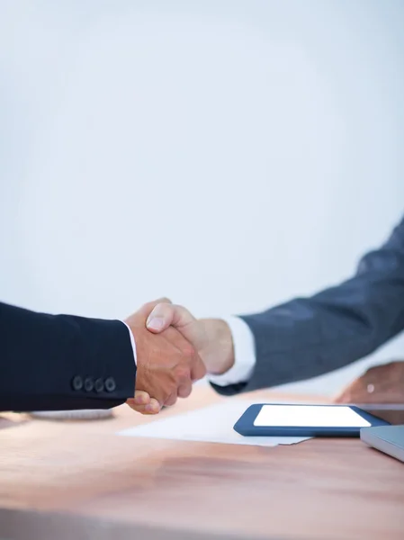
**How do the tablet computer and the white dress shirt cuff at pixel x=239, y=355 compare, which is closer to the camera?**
the tablet computer

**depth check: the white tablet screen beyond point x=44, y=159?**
no

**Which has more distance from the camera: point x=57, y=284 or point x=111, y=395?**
point x=57, y=284

